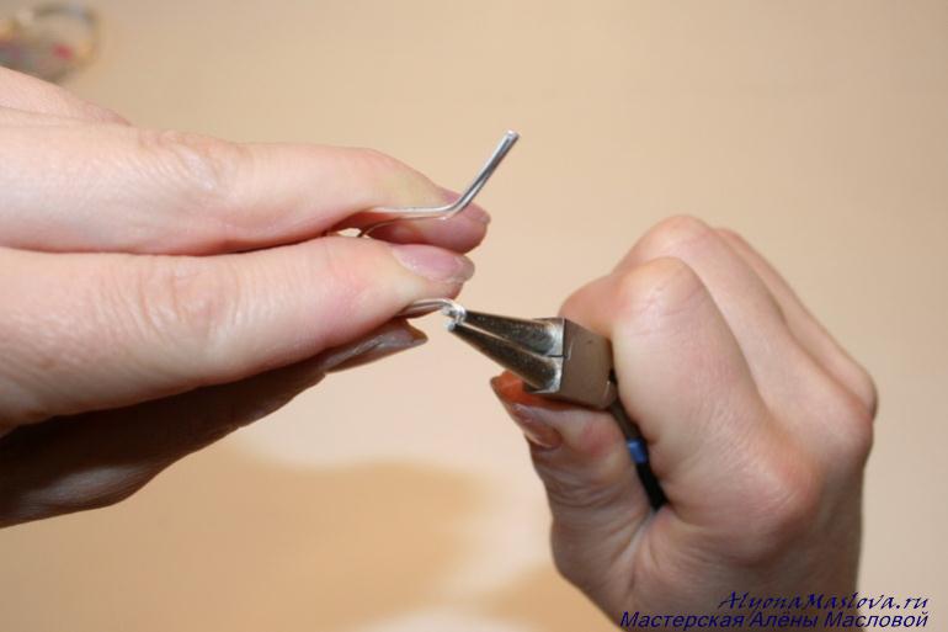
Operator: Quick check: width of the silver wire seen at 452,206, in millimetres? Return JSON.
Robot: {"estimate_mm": 2}
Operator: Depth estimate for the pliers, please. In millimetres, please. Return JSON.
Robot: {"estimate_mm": 199}
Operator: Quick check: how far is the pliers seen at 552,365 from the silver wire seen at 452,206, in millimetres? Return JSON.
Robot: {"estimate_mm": 33}
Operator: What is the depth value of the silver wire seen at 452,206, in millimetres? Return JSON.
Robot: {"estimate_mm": 199}
